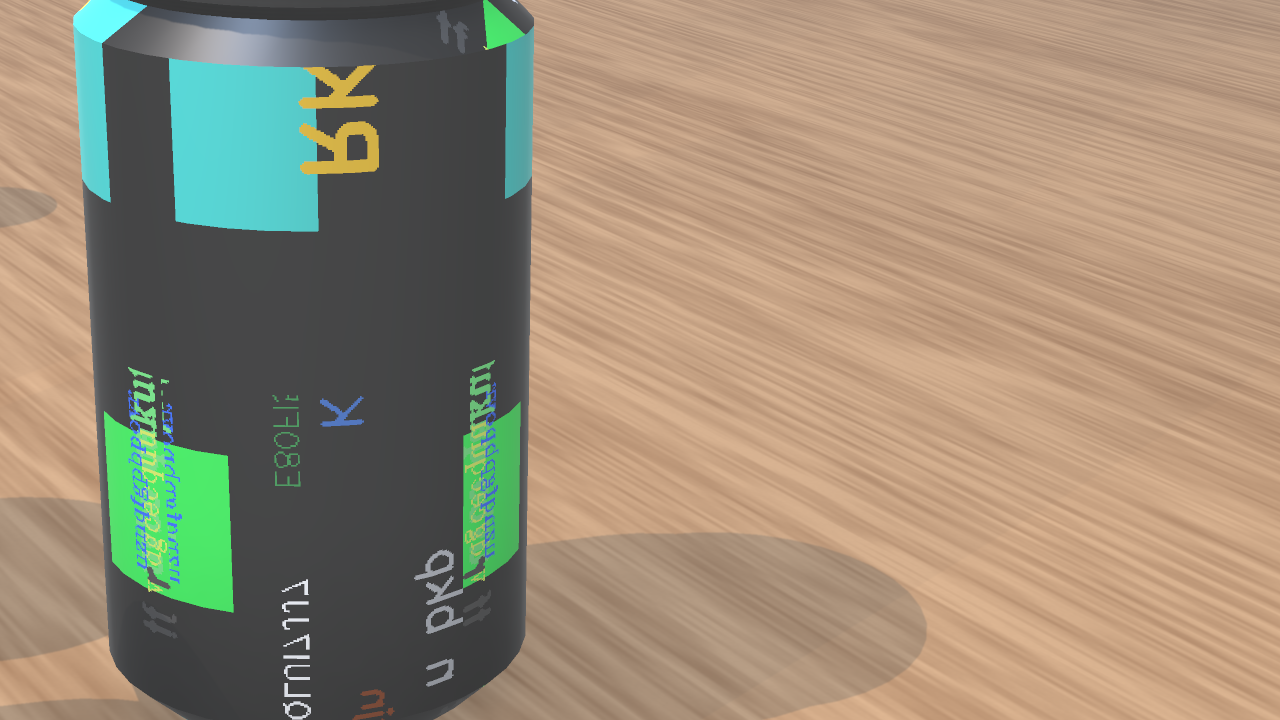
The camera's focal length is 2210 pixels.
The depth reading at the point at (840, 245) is 55.6 centimetres.
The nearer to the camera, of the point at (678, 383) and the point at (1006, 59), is the point at (678, 383).
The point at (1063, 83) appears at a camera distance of 73.7 centimetres.
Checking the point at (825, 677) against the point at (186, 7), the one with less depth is the point at (186, 7).
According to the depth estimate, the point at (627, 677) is 33.9 centimetres from the camera.
